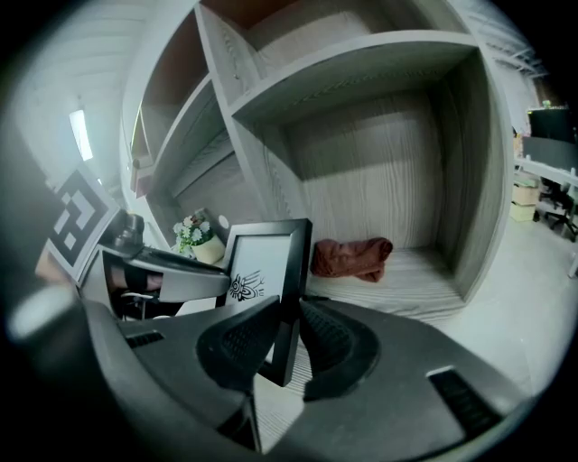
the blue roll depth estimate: Not in the image
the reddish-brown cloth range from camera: 21.6 cm
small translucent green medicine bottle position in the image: Not visible
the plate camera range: Not in frame
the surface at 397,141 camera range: 15.3 cm
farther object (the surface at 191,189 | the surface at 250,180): The surface at 191,189
